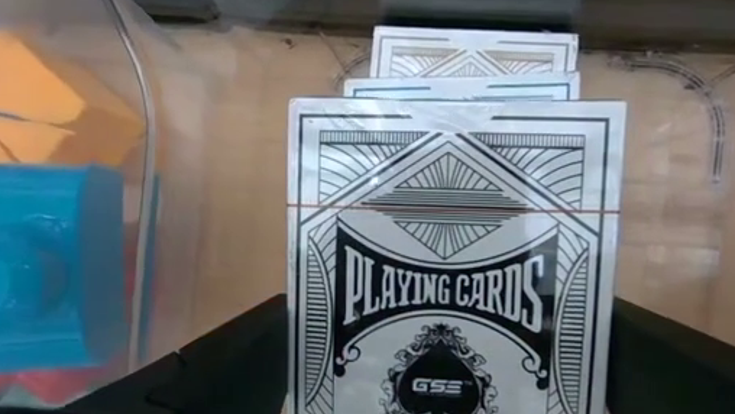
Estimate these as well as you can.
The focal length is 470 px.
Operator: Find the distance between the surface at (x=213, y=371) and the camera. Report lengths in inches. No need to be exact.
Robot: 3
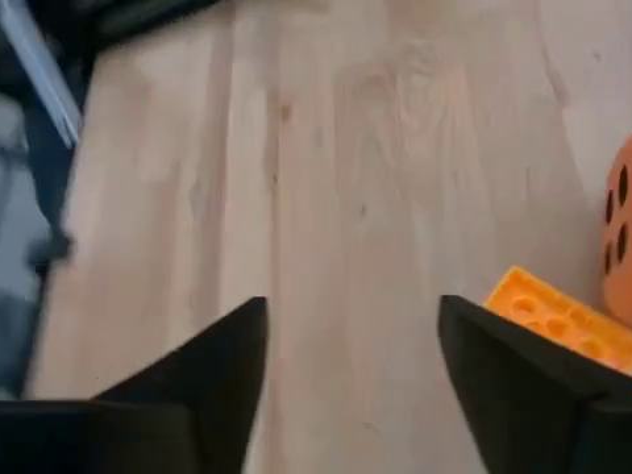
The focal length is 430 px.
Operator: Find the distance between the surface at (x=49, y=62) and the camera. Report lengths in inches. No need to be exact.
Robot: 17
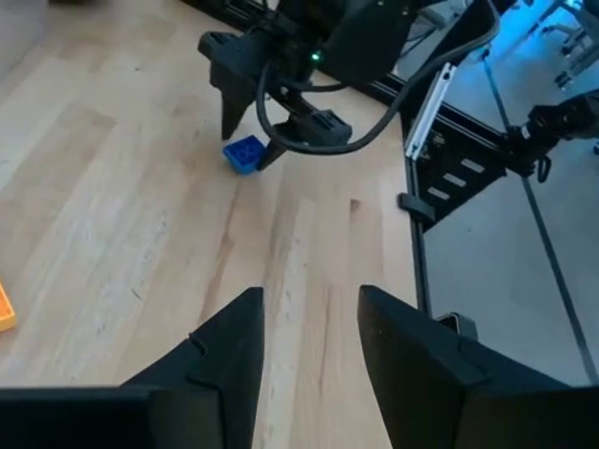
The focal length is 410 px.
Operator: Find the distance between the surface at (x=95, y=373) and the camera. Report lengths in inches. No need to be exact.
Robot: 11
